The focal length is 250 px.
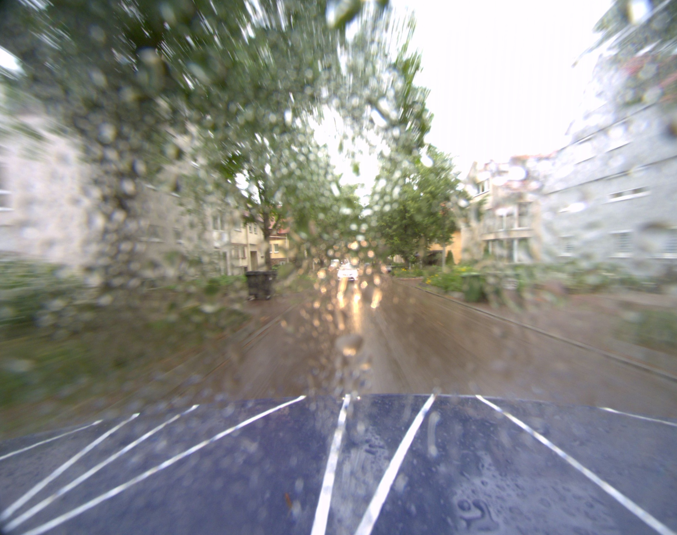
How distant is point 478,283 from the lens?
8.73m

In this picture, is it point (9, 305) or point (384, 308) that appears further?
point (384, 308)

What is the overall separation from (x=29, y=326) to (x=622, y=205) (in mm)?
21153

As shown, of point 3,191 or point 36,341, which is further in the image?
point 3,191

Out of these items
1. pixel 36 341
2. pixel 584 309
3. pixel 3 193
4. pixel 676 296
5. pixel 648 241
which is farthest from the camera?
pixel 3 193

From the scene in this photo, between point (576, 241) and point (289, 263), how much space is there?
2702 cm

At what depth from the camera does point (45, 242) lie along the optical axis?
11.6 meters

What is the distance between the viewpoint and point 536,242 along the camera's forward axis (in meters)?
19.3

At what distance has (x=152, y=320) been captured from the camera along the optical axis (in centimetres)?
479

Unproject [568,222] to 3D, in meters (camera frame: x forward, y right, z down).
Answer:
(14.10, 13.21, -2.60)

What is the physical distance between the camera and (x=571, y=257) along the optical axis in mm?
14044

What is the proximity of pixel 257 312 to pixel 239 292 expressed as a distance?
6.55m

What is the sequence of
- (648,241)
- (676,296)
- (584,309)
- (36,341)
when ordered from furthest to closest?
1. (648,241)
2. (676,296)
3. (584,309)
4. (36,341)

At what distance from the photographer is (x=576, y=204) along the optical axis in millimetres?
13545

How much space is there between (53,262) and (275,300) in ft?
31.8

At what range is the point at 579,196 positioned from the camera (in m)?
13.3

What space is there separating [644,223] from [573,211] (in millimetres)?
3655

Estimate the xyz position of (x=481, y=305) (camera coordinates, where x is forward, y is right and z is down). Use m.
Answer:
(8.74, 5.02, 1.35)

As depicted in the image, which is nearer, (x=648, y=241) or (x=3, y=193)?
(x=648, y=241)

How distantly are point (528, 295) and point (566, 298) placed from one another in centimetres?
188

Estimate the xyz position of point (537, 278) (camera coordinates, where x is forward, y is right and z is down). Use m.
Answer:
(11.47, 9.27, 0.51)

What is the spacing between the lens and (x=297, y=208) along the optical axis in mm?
14073

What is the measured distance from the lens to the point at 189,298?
40.3ft
